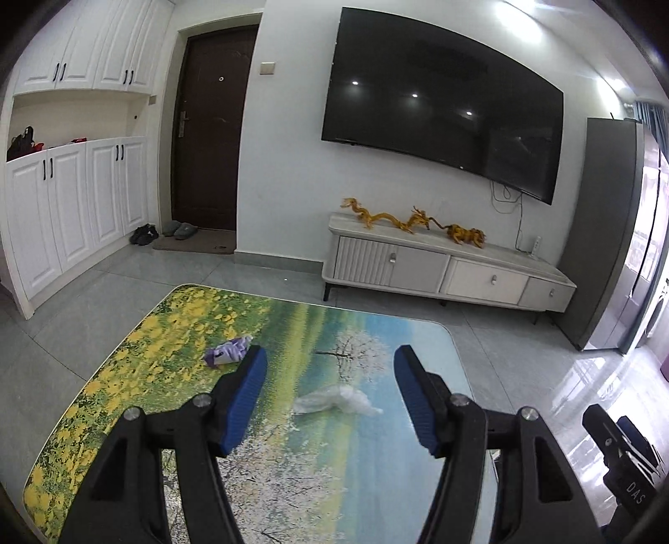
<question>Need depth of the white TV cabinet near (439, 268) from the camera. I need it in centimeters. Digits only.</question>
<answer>126.2</answer>
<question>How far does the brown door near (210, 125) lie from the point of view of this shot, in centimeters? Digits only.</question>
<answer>175.3</answer>
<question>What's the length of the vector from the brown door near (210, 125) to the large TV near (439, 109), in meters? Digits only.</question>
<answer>1.828</answer>
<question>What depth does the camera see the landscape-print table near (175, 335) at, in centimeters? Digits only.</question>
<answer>37.3</answer>
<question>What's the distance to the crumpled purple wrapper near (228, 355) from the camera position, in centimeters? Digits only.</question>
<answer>32.9</answer>
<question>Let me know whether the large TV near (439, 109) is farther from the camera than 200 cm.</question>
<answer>no</answer>
